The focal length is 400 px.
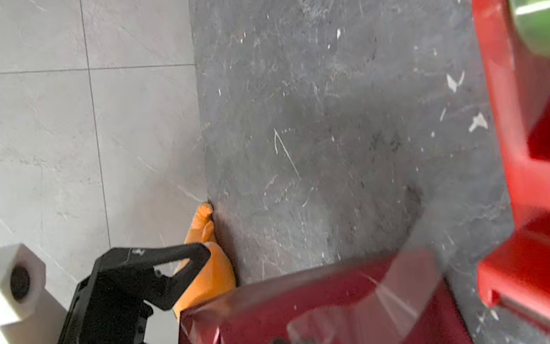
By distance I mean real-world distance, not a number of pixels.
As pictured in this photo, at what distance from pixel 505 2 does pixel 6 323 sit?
0.900 feet

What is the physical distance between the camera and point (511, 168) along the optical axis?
4.91 inches

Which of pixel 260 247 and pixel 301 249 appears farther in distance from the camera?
pixel 260 247

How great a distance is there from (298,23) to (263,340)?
0.827 ft

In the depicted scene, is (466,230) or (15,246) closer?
(466,230)

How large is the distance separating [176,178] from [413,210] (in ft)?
2.11

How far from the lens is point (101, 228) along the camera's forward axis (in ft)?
2.56

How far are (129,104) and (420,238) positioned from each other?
2.154ft

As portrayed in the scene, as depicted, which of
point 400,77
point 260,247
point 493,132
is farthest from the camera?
point 260,247

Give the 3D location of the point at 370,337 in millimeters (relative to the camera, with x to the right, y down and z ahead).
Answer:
(48, 76, 202)

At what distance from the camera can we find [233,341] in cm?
18.0

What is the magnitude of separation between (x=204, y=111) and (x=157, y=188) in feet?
0.67

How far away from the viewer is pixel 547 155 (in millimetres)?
113

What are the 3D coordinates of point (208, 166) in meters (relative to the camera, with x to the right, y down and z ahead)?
(-0.118, -0.011, 0.728)

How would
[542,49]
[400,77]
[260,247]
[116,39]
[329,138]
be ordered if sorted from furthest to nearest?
[116,39]
[260,247]
[329,138]
[400,77]
[542,49]

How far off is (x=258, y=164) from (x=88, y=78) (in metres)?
0.43

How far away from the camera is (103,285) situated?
304mm

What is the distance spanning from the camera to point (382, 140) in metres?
0.26

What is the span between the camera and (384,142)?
26.2cm

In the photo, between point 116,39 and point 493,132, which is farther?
point 116,39

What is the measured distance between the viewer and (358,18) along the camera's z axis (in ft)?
0.87

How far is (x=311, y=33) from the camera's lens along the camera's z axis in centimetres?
32.5

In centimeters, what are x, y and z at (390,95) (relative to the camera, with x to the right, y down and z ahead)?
(7.5, -4.6, 24.8)
